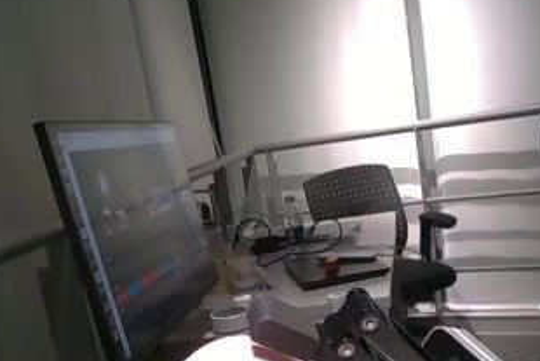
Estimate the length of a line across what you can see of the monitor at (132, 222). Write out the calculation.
Actual size: about 35.9 cm
Endpoints: (102, 123), (166, 333)
Apparent size = sqrt((166 - 102)^2 + (333 - 123)^2) = 220 px
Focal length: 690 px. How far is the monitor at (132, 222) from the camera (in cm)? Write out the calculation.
Depth = focal length * actual size / apparent size = 690 * 35.9 / 220 = 112.6 cm
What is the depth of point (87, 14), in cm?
190.9
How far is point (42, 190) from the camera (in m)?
1.554
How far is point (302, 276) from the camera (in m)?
1.650
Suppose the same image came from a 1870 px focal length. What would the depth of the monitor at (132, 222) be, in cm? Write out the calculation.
Depth = focal length * actual size / apparent size = 1870 * 35.9 / 220 = 305.1 cm
